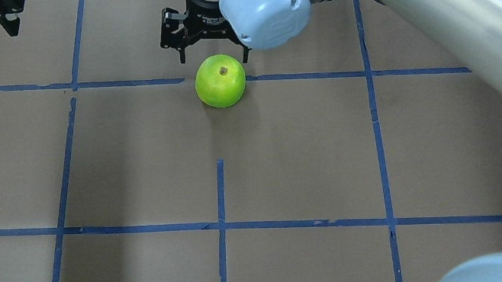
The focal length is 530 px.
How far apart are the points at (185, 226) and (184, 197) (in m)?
0.04
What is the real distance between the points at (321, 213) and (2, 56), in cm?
59.5
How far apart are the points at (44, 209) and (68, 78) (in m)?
0.22
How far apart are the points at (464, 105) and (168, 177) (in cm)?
48.0
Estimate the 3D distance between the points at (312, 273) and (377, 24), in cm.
42.7
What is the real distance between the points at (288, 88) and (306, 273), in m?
0.29
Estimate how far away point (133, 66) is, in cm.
90.2
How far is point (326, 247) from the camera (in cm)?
76.7
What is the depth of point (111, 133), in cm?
85.8
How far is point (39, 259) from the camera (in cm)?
77.9
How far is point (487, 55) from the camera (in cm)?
36.7
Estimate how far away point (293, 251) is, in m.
0.77
